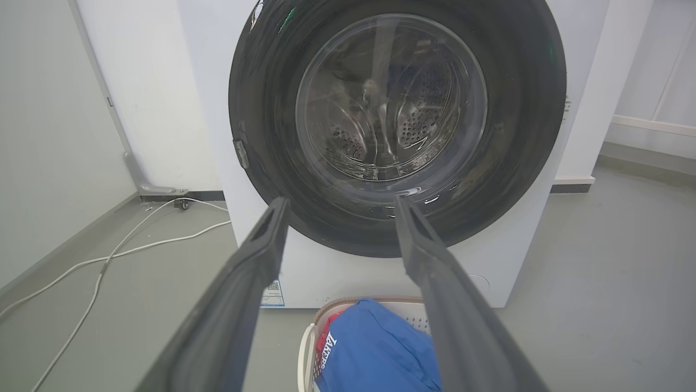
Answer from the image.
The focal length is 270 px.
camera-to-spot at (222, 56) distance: 39.0 cm
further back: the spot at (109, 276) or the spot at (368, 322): The spot at (109, 276)
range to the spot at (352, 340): 46.5 cm
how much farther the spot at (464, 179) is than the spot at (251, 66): 8.7 cm
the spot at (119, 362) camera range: 57.7 cm
